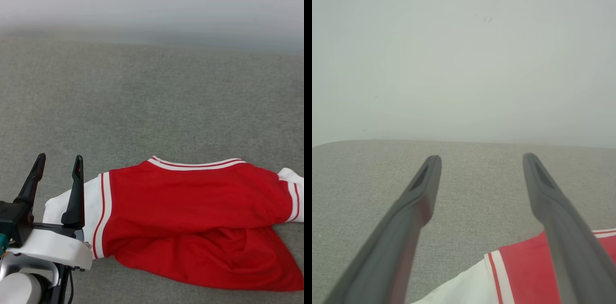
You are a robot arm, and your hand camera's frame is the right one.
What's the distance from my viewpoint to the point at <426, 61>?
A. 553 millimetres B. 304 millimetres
A
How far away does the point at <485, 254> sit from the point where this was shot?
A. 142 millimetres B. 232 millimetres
B
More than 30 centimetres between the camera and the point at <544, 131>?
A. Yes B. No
A
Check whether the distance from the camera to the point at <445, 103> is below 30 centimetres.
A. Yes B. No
B
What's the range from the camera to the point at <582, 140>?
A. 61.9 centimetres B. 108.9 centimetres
A
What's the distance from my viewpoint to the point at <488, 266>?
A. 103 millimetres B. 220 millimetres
B
